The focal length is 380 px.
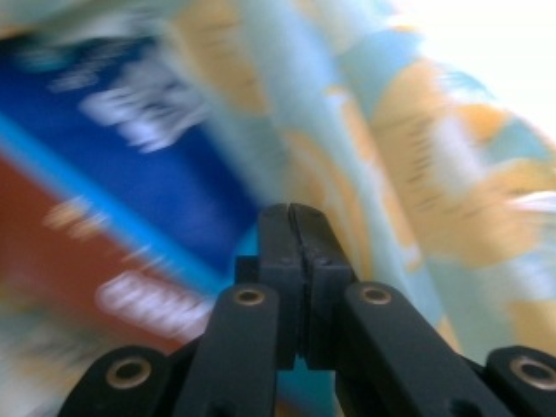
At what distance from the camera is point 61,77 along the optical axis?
0.136 metres

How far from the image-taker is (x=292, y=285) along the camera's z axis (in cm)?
7.7

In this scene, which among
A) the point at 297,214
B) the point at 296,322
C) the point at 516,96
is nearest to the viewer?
the point at 296,322

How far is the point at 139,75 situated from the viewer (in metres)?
0.143

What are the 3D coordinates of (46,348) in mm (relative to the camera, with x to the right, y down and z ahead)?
(-79, 48, 123)

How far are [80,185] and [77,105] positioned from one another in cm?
3.1

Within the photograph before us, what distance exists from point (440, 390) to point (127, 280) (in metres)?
0.102

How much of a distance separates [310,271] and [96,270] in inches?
3.18

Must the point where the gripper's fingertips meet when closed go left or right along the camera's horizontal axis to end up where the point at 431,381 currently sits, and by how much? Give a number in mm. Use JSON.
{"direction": "right", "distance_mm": 19}

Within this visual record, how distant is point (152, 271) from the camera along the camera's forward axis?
125mm

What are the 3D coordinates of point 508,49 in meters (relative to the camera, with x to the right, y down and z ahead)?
(0.144, -0.100, 0.245)

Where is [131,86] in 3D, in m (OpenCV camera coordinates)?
(-0.056, -0.047, 0.141)

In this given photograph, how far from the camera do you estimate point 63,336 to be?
124mm

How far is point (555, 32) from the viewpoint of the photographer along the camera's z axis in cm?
25.6

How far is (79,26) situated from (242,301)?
0.133m

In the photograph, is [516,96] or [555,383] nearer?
[555,383]

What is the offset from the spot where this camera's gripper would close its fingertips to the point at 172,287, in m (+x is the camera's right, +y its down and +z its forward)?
(-0.037, 0.020, 0.012)

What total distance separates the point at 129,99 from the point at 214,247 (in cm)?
6.5

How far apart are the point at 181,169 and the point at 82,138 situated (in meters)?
0.037

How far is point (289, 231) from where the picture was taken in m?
0.091

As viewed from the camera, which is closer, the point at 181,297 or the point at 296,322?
the point at 296,322

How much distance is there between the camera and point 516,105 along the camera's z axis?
0.769ft

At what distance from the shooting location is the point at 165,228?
0.423 feet

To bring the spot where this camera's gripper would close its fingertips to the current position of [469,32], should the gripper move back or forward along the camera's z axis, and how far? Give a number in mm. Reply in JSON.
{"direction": "forward", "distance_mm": 131}

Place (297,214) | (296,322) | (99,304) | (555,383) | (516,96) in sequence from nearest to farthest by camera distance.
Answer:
(555,383), (296,322), (297,214), (99,304), (516,96)

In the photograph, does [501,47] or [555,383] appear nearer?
[555,383]

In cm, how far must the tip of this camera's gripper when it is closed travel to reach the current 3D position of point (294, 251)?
3.1
